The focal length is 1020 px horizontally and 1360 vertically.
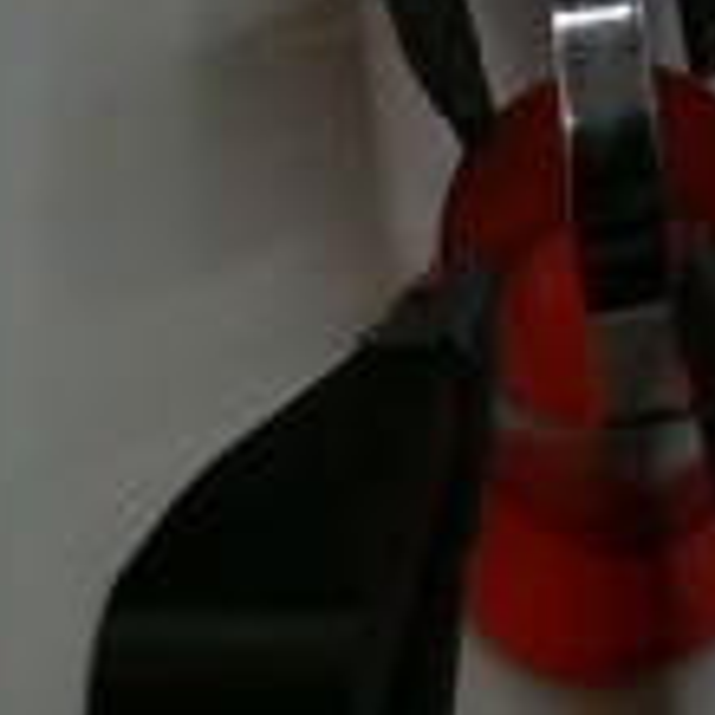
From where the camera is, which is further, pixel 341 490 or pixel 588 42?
pixel 588 42

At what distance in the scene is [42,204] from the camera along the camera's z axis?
254mm

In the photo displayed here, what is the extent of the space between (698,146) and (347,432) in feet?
0.33

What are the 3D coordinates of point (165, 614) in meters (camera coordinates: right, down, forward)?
(-0.013, 0.013, 0.078)

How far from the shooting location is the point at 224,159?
0.25m

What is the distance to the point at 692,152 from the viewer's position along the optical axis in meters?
0.17

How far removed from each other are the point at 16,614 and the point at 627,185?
0.14 metres

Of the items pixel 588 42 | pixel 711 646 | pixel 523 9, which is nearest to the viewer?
pixel 588 42

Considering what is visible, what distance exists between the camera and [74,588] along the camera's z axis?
0.698 feet

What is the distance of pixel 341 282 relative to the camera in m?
0.23

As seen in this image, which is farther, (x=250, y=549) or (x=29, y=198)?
(x=29, y=198)

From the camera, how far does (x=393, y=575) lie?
0.08 metres

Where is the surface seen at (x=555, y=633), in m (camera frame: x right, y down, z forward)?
(0.035, 0.036, 0.181)

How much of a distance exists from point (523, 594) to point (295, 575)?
11.3 centimetres

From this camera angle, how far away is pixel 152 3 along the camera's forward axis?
0.27m

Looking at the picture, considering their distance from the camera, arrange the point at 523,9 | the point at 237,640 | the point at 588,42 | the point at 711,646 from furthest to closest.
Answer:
the point at 523,9, the point at 711,646, the point at 588,42, the point at 237,640

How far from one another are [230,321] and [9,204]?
2.59 inches

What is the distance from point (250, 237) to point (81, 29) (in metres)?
0.08

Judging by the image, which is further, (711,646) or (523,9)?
(523,9)

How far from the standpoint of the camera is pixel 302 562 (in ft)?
0.27

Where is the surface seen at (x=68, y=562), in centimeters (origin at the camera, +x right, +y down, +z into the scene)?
(-5.5, 2.9, 21.5)

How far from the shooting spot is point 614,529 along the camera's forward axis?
0.576ft
